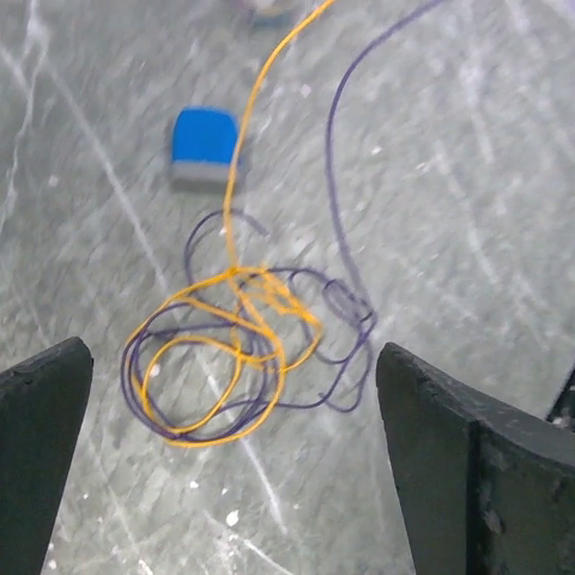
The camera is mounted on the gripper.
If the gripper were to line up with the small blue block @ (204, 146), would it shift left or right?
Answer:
left
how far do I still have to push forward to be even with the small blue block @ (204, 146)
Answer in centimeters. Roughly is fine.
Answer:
19
